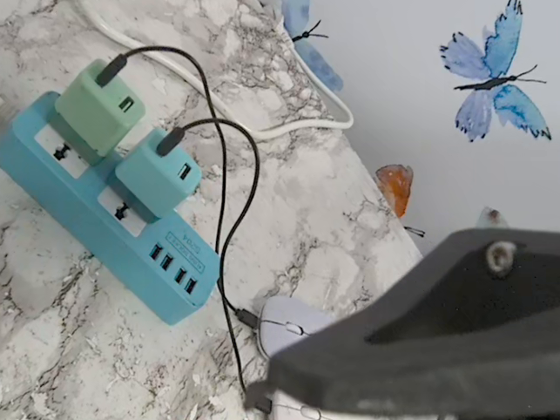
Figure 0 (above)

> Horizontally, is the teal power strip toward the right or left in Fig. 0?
Left
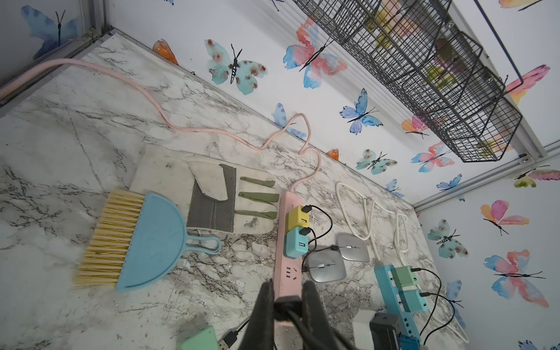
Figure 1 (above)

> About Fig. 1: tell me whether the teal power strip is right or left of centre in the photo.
Right
